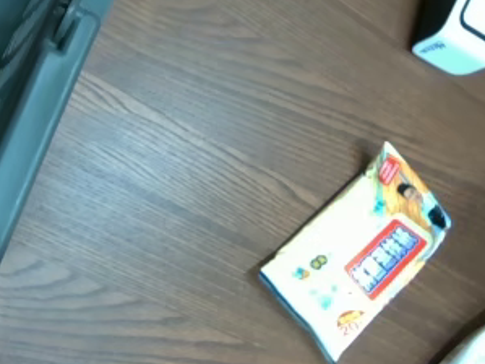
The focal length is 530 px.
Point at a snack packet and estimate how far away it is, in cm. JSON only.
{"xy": [344, 265], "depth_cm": 53.2}
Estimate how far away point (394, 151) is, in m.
0.581
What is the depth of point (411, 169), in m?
0.577
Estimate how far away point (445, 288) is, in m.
0.625
